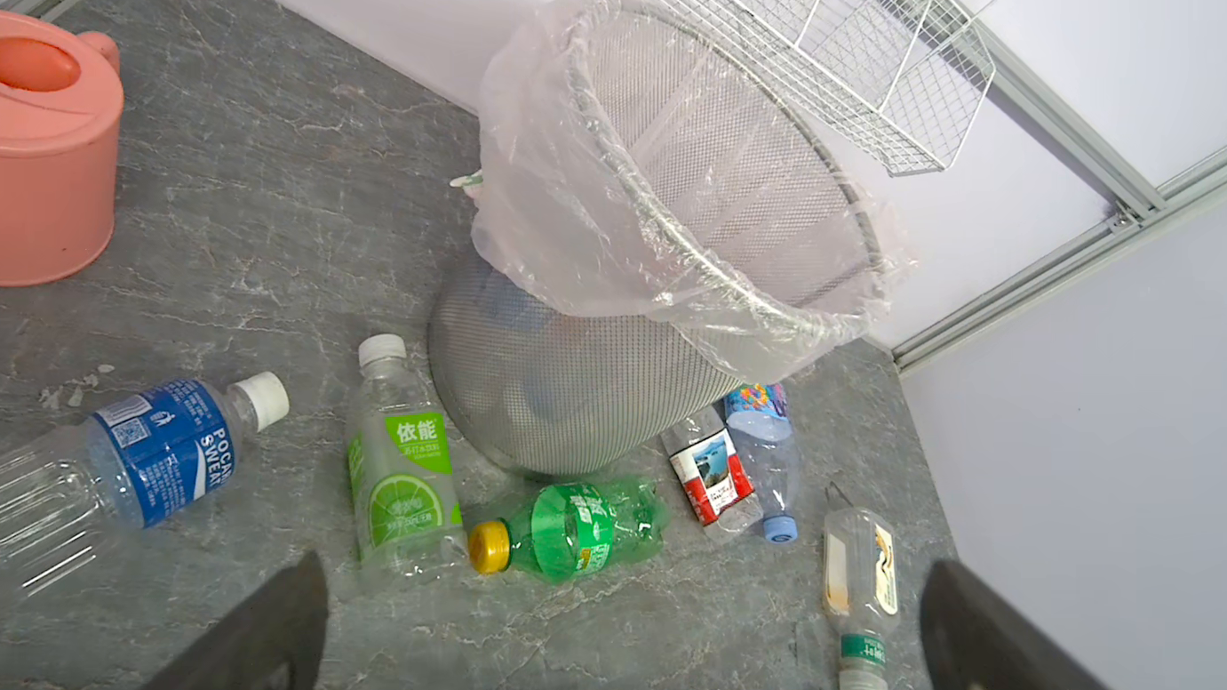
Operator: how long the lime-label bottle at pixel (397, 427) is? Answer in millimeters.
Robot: 157
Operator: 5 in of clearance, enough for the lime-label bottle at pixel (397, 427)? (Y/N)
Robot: Y.
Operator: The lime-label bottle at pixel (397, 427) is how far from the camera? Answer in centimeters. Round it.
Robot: 40
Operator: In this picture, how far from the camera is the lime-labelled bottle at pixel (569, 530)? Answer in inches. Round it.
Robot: 17
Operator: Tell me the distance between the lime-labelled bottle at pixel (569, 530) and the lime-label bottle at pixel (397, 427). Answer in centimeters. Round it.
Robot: 14
